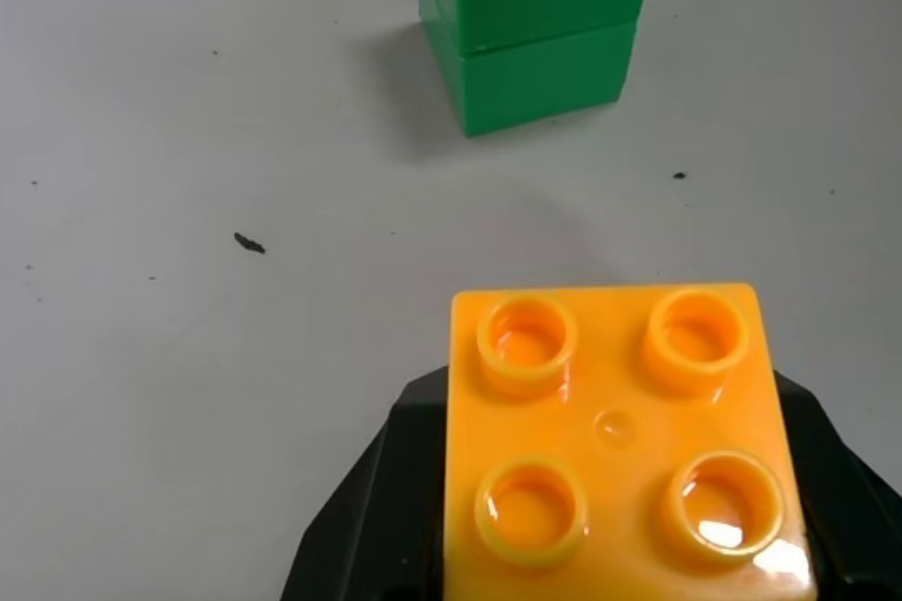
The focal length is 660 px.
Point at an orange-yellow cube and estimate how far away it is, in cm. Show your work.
Position in the image: (620, 494)
Edge pixels: (447, 462), (788, 453)
Apparent size = sqrt((788 - 447)^2 + (462 - 453)^2) = 341 px
Physical size: about 3.4 cm
Distance from the camera = focal length * physical size / apparent size = 660 * 3.4 / 341 = 6.6 cm
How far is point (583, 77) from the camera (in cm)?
12.2
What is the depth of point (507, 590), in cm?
6.0
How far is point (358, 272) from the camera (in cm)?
11.4
